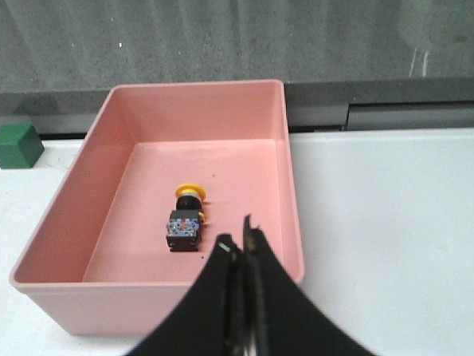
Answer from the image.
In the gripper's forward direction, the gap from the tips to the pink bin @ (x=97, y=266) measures twenty-seven centimetres.
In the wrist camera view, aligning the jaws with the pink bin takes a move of sixteen centimetres to the left and twenty centimetres down.
